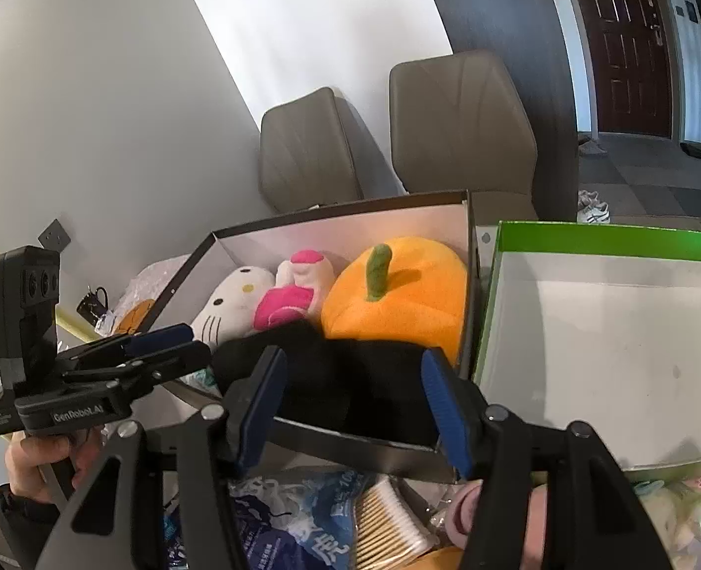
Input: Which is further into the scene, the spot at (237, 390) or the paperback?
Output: Paperback not visible
Input: Give the pixel coordinates of a green-rimmed tray.
Output: (606, 240)
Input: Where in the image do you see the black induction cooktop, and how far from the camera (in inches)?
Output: Not in frame
